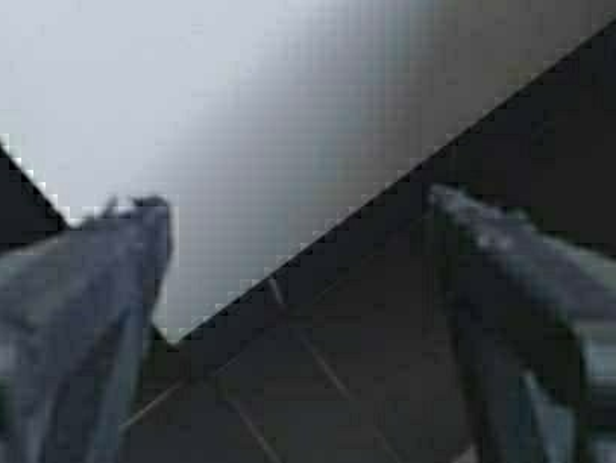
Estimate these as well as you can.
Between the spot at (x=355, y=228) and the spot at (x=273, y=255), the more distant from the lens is the spot at (x=355, y=228).
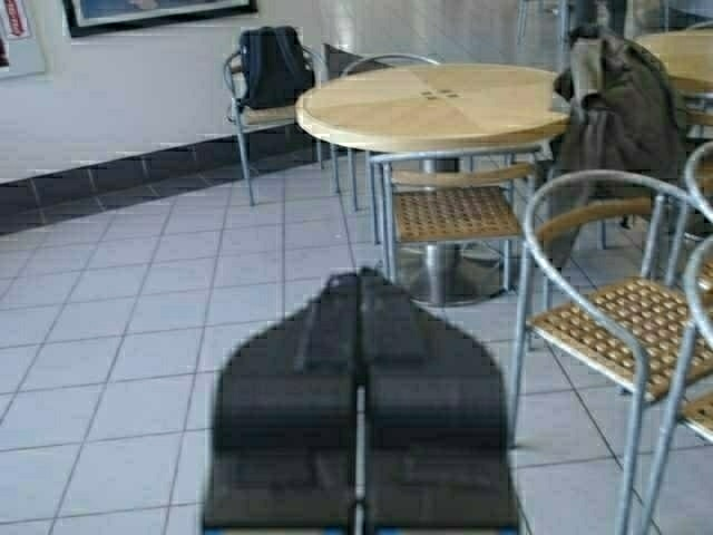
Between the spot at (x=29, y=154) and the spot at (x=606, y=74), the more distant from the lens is the spot at (x=29, y=154).
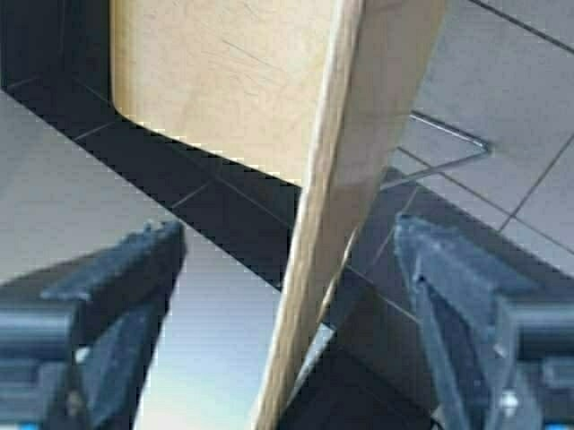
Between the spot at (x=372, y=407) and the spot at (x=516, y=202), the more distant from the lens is the spot at (x=372, y=407).
